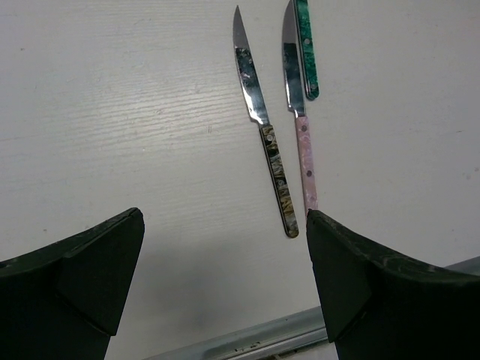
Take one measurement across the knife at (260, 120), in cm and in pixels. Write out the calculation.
Real size ≈ 21.9 cm
Endpoints: (233, 23), (294, 237)
Size in pixels = sqrt((294 - 233)^2 + (237 - 23)^2) = 223 px
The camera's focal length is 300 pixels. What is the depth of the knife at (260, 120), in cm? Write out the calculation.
Depth = focal length * real size / size in pixels = 300 * 21.9 / 223 = 29.5 cm
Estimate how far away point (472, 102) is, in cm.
35.1
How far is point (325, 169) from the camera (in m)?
0.310
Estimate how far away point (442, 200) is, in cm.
34.3
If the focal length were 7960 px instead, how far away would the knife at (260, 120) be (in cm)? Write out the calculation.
Depth = focal length * real size / size in pixels = 7960 * 21.9 / 223 = 781.7 cm
